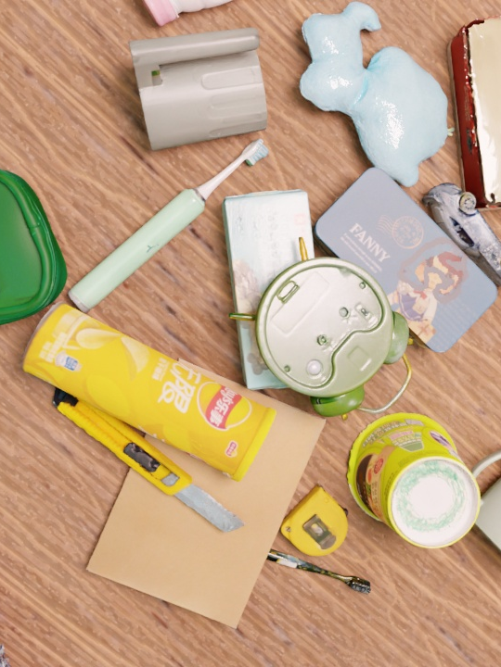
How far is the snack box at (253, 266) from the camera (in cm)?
77.1
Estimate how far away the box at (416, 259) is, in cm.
78.2
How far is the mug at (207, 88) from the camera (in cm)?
71.4
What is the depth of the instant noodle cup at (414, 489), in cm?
76.8
